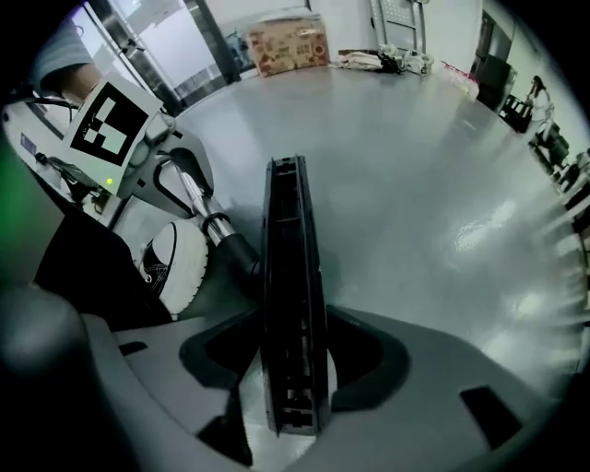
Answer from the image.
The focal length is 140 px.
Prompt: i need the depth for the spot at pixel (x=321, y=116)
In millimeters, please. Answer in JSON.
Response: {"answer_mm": 303}

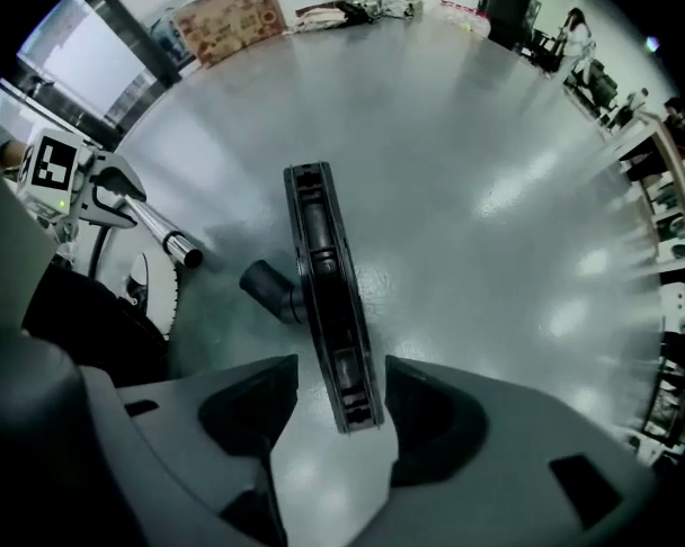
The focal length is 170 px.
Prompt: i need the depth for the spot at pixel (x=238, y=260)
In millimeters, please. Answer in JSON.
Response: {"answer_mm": 212}

